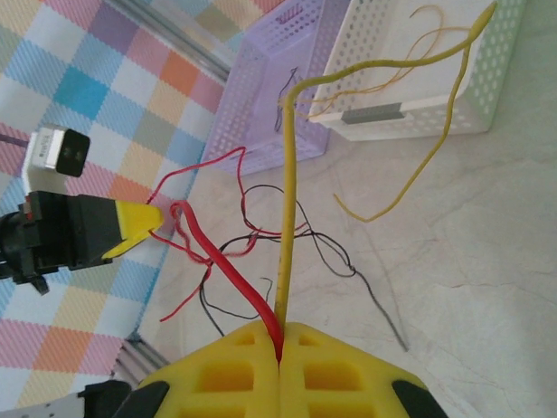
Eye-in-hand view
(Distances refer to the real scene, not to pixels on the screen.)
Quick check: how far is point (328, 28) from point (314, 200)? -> 0.283 metres
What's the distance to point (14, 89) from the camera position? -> 0.682 metres
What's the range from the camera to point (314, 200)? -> 0.531 metres
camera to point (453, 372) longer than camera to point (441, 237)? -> no
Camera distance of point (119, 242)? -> 0.298 metres
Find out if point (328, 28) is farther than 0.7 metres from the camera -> no
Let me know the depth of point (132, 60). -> 0.828 metres
